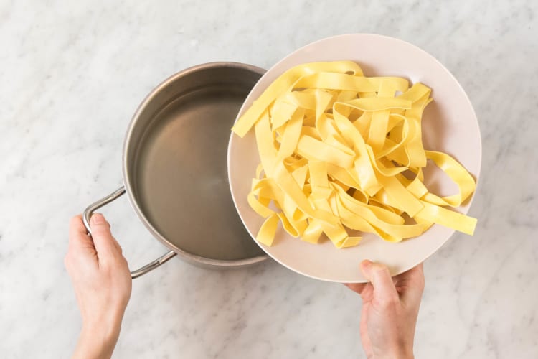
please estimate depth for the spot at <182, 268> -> 97.7 cm
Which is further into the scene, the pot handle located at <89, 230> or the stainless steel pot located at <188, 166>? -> the stainless steel pot
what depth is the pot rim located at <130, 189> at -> 87.3 cm
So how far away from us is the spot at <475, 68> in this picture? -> 103.3 cm
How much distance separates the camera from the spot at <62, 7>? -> 102.5 cm
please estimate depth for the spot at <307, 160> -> 86.2 cm
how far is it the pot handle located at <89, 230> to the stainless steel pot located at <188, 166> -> 18.6 cm
